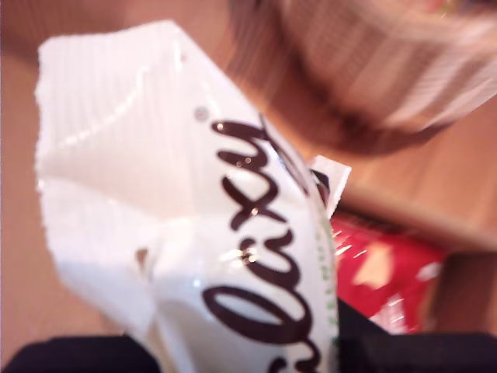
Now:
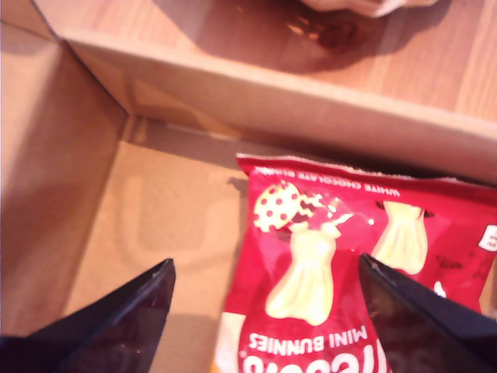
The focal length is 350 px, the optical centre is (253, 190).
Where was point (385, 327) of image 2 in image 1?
on the gripper
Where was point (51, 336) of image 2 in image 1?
on the gripper
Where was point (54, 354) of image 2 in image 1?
on the gripper
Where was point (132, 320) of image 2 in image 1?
on the gripper
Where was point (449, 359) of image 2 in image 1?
on the gripper
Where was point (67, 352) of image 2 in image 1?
on the gripper
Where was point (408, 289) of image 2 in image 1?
on the gripper
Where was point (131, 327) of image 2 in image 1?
on the gripper
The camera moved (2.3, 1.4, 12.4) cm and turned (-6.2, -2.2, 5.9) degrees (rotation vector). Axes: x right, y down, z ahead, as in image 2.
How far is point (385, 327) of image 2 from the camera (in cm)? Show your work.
Same point in image 1: it moves with the camera, so can't triangulate
Depth ≈ 11.0 cm
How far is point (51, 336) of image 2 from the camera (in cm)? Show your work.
Same point in image 1: it moves with the camera, so can't triangulate
Depth ≈ 7.8 cm
